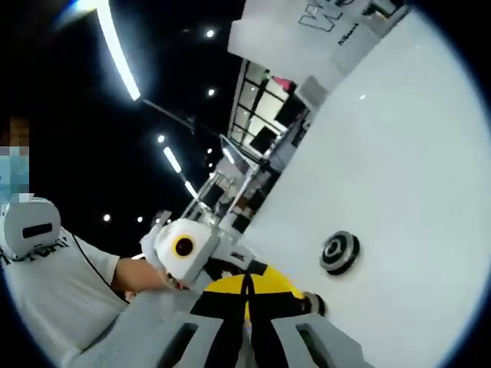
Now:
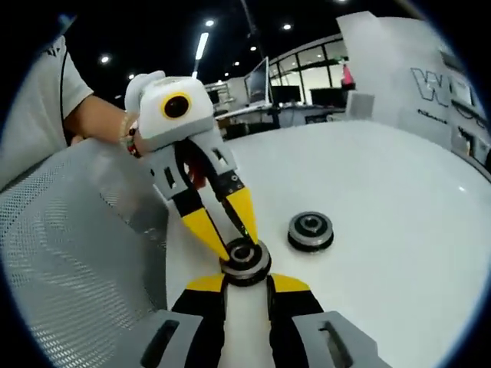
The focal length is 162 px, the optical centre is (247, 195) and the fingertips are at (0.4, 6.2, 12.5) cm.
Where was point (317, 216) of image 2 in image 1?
[335, 238]
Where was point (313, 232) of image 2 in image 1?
[338, 253]
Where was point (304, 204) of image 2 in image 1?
[326, 231]
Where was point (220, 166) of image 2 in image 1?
[243, 263]
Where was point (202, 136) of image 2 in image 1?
[218, 250]
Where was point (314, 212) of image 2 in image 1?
[331, 237]
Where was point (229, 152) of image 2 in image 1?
[243, 248]
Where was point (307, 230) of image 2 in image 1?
[332, 256]
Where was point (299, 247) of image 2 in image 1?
[337, 272]
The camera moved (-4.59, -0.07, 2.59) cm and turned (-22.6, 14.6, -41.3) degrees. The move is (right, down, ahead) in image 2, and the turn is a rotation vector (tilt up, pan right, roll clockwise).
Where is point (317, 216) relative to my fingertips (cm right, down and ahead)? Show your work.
Same point in image 1: (335, 238)
Lens distortion: significant, but it mostly cancels in the depth
Corrected for the turn = (335, 238) rotated by (22.6, -14.6, 41.3) degrees = (264, 204)
Shift in x = 264 - 317 = -53 px
Pixels from centre = 264 - 247 = 17 px
Depth = (focal length · move right - pixels from centre · move ahead) / shift = (162 · (-4.59) - 17 · 2.59) / (-53) = (-743.58 - 44.03) / (-53) = -787.61 / (-53) = 14.9 cm
Right of the camera ≈ 6.9 cm
Down from the camera ≈ 2.1 cm
From the fingertips = (right, down, depth) - fingertips = (6.9, 2.1, 14.9) - (0.4, 6.2, 12.5) = (6.5, -4.1, 2.4) cm
Would closing now pinch that exact spot? no
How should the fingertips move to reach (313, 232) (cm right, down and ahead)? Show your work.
Same point in image 1: (338, 253)
Lens distortion: significant, but it mostly cancels in the depth
Corrected for the turn = (338, 253) rotated by (22.6, -14.6, 41.3) degrees = (257, 214)
Shift in x = 257 - 313 = -56 px
Pixels from centre = 257 - 247 = 10 px
Depth = (focal length · move right - pixels from centre · move ahead) / shift = (162 · (-4.59) - 10 · 2.59) / (-56) = (-743.58 - 25.9) / (-56) = -769.48 / (-56) = 13.7 cm
Right of the camera ≈ 6.1 cm
Down from the camera ≈ 3.4 cm
From the fingertips = (right, down, depth) - fingertips = (6.1, 3.4, 13.7) - (0.4, 6.2, 12.5) = (5.7, -2.8, 1.2) cm
Would closing now pinch that exact spot? no
